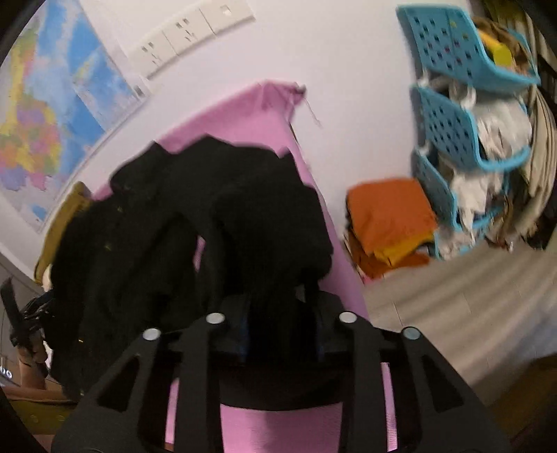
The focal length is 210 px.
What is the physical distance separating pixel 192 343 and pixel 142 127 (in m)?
0.50

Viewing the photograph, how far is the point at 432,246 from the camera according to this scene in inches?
23.08

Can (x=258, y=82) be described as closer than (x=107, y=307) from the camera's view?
No

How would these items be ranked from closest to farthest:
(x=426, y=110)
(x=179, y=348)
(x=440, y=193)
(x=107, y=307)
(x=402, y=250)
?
(x=179, y=348) < (x=107, y=307) < (x=426, y=110) < (x=440, y=193) < (x=402, y=250)

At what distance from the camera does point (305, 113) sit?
43.1 centimetres

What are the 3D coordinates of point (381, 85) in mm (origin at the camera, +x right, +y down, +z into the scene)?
(242, -330, 388)

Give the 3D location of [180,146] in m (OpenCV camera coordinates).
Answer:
(-0.223, -0.177, 0.425)

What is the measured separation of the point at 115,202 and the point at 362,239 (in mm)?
642

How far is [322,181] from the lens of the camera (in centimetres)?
60.1

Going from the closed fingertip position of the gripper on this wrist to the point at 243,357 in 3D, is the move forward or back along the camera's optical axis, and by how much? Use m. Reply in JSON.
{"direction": "back", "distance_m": 0.068}

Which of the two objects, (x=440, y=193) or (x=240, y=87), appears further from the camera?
(x=440, y=193)

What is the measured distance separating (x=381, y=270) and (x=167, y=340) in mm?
692

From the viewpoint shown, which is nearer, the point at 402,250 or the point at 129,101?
the point at 129,101

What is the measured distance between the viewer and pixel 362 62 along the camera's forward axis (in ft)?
1.12

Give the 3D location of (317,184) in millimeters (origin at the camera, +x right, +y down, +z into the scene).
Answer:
(111, -116, 608)

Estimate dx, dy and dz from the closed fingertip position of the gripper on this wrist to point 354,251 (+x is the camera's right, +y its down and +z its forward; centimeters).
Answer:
(25.8, 5.5, 57.6)

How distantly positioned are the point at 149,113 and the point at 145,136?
0.196ft

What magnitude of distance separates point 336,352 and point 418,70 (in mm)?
616

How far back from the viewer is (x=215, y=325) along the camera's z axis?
0.229ft

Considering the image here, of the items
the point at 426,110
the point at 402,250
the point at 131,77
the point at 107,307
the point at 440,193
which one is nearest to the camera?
the point at 107,307

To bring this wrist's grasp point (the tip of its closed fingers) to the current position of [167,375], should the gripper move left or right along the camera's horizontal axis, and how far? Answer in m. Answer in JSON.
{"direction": "left", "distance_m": 0.041}

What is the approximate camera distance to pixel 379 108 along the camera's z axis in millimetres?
435

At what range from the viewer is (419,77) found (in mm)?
360

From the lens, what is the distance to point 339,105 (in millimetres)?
424

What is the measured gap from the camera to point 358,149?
0.53 m

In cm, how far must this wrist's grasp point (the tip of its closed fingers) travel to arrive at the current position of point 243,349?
6.8

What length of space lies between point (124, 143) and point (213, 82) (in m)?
0.27
